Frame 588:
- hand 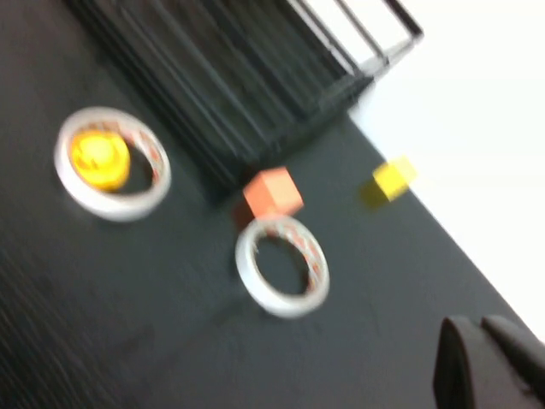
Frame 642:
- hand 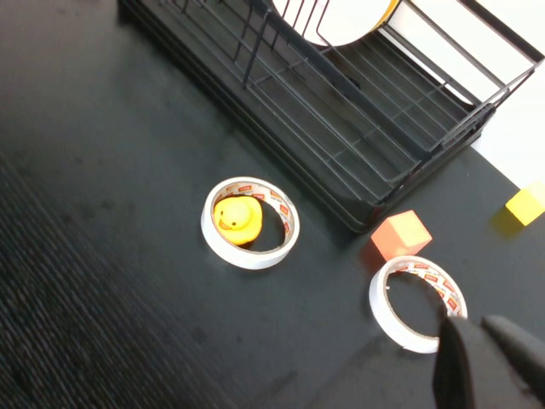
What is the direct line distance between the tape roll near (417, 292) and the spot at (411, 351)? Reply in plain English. ~6.6 centimeters
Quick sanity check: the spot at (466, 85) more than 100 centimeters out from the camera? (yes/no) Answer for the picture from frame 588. no
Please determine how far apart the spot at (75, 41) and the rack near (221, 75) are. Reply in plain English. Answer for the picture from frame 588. Looks like 15.0 centimeters.
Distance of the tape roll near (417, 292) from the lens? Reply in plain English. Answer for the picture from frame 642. I'd estimate 51.9 centimeters.
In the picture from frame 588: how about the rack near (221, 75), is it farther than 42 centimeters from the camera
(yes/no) yes
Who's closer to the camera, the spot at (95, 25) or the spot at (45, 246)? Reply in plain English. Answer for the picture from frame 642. That would be the spot at (45, 246).
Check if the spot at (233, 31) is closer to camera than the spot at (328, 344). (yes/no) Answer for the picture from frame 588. no
